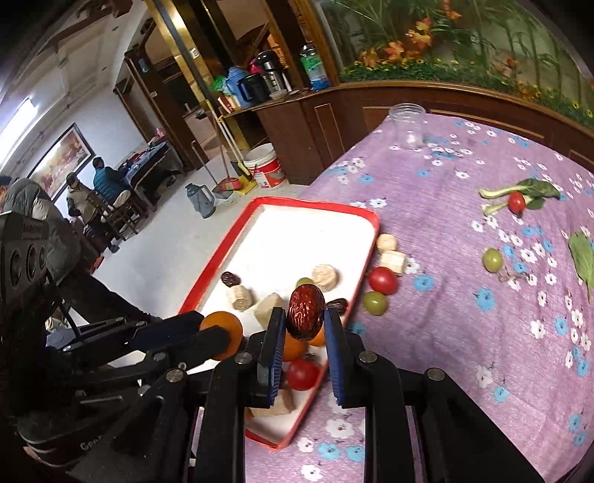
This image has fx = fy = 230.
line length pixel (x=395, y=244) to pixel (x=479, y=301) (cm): 12
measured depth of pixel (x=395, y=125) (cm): 38
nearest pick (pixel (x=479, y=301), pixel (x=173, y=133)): pixel (x=479, y=301)
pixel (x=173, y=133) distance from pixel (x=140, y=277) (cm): 228
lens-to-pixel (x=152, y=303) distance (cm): 162
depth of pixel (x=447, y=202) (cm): 29
